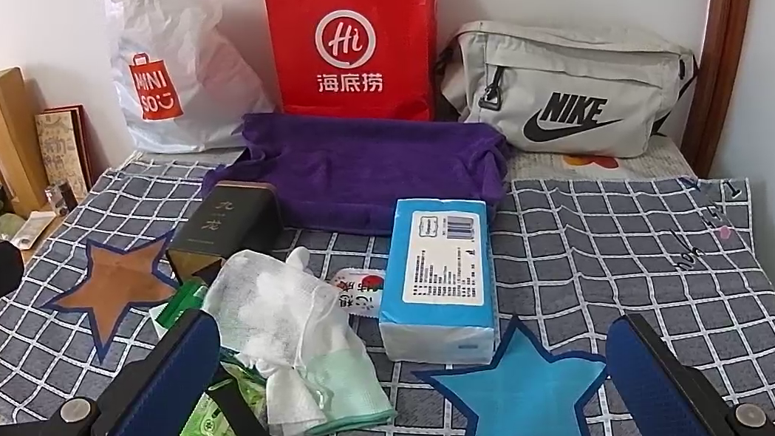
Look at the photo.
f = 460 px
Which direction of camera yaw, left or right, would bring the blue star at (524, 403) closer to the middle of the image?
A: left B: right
B
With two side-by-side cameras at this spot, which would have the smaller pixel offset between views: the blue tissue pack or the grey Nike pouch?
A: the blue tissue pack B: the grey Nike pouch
B
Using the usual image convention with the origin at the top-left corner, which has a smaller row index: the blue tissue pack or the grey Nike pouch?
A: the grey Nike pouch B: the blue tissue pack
A
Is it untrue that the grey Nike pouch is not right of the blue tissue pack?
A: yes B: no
A
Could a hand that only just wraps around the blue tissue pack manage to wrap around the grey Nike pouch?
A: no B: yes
A
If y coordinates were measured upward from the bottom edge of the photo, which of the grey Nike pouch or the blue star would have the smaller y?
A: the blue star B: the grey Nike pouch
A
